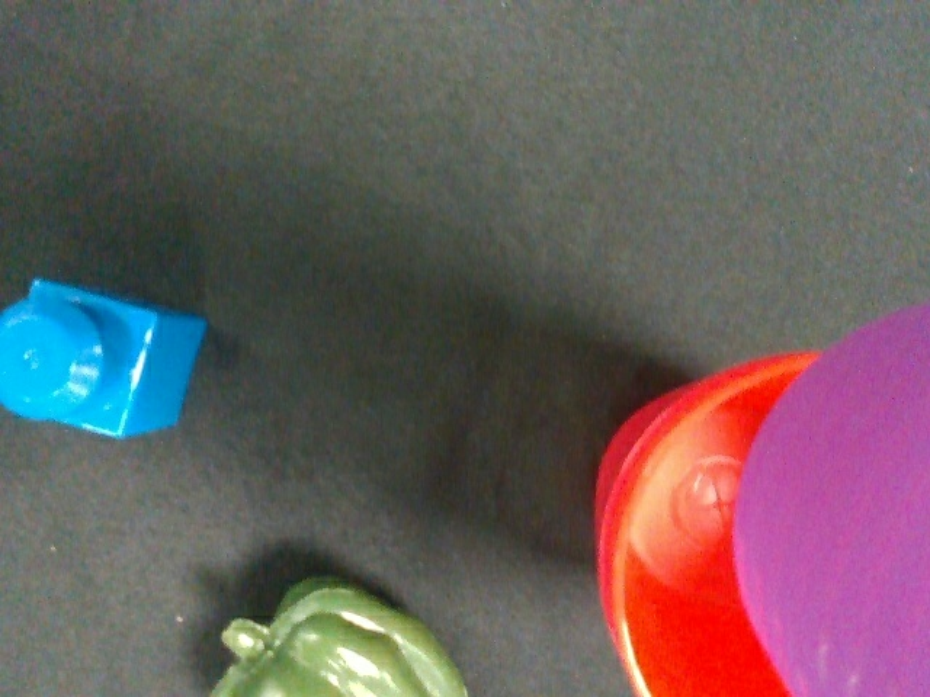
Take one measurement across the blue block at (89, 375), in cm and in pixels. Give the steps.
True size ≈ 3.1 cm
Opposite edges: (77, 427), (109, 297)
Size in the image = √((109 − 77)² + (427 − 297)²) = 134 px
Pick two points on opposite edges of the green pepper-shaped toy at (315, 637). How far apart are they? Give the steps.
True size ≈ 5.1 cm
Opposite edges: (221, 637), (433, 637)
Size in the image = 433 − 221 = 212 px
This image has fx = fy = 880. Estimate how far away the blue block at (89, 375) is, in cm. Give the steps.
Distance = focal length × true size / size in the image = 880 × 3.1 / 134 = 20.4 cm
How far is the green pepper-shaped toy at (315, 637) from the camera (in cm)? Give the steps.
Distance = focal length × true size / size in the image = 880 × 5.1 / 212 = 21.2 cm
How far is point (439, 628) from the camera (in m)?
0.244
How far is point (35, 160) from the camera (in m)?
0.248
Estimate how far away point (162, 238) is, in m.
0.247
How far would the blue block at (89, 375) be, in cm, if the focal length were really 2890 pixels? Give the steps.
Distance = focal length × true size / size in the image = 2890 × 3.1 / 134 = 66.9 cm
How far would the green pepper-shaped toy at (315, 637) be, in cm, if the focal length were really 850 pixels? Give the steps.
Distance = focal length × true size / size in the image = 850 × 5.1 / 212 = 20.4 cm
